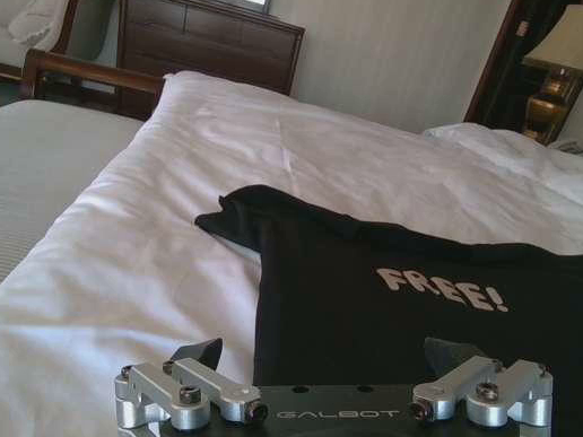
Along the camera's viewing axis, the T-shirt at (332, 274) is 48 cm out.
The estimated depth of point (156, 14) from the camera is 281 cm.
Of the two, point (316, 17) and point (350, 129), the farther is point (316, 17).
